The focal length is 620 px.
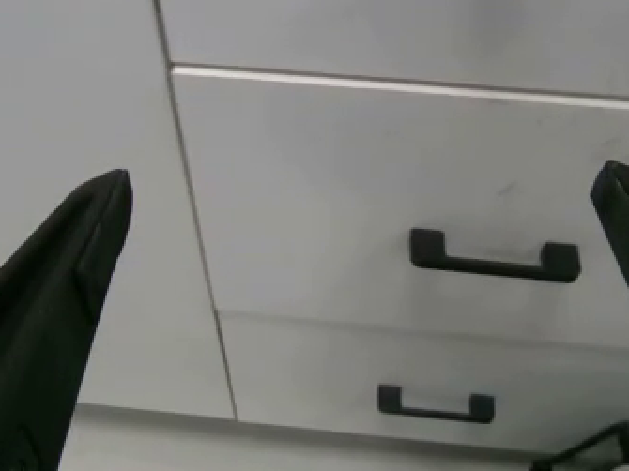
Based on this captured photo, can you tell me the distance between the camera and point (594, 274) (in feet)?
1.29

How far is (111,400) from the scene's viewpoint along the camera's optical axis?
0.64 meters

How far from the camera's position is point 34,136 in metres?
0.35

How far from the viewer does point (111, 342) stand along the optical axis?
532 mm

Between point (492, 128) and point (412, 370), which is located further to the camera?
point (412, 370)

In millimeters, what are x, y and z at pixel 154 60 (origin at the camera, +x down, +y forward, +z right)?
(-86, 299, -78)

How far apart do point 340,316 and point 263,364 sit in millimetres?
109

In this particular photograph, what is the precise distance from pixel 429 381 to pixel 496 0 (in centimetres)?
35.0

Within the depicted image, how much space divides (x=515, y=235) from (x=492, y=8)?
0.15 meters

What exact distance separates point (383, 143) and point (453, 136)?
0.04 meters

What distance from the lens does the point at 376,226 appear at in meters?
0.38

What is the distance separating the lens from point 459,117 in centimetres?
30.8

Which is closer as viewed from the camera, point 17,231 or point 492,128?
point 492,128

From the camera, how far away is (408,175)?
0.34m

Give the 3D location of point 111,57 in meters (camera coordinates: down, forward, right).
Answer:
(-0.088, 0.300, -0.100)

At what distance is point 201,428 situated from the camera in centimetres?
74.8

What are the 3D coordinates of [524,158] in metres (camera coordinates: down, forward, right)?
(-0.041, 0.324, 0.112)

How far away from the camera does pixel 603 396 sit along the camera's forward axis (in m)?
0.51

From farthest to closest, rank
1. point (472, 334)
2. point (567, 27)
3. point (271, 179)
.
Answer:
1. point (472, 334)
2. point (271, 179)
3. point (567, 27)

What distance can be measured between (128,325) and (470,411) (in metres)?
0.31

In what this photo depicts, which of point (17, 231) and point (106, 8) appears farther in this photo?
point (17, 231)

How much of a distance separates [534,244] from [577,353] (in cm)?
14.1

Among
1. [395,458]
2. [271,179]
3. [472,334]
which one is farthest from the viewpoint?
[395,458]
